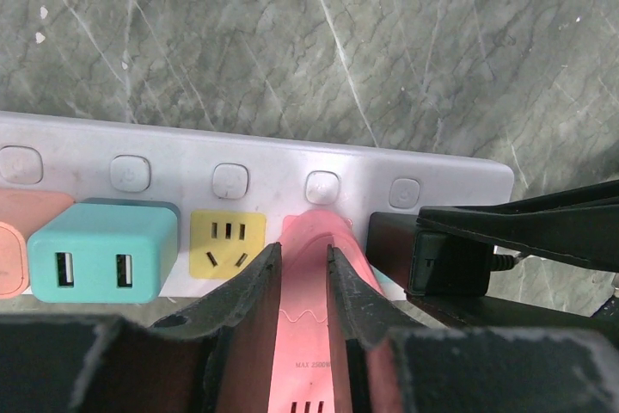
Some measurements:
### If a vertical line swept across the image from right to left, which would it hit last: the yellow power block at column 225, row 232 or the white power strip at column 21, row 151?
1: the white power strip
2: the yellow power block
1

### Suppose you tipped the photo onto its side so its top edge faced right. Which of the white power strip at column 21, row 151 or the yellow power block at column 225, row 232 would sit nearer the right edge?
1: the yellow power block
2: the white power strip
2

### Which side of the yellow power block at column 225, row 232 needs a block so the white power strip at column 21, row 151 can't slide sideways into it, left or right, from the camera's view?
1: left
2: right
1

